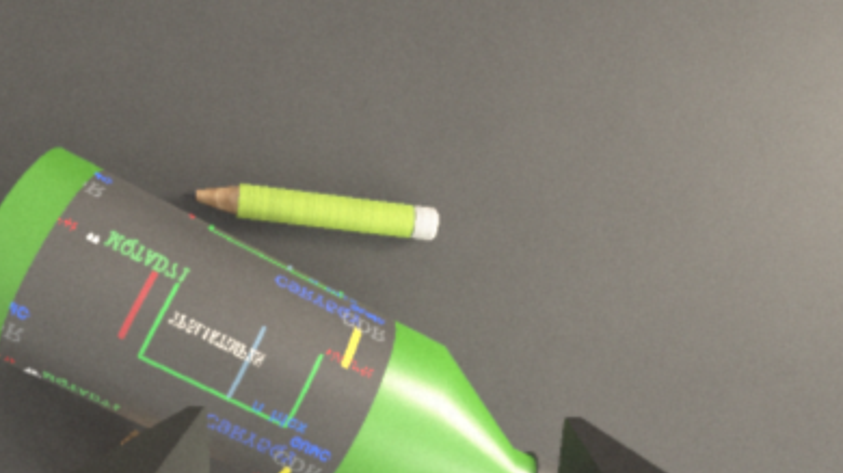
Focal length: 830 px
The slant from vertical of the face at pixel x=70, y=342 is 58 degrees.
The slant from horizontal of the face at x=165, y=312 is 4 degrees.
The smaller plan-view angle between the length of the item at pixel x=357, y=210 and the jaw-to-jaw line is 4 degrees.
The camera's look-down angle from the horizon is 74 degrees.
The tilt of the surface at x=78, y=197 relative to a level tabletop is 38 degrees.
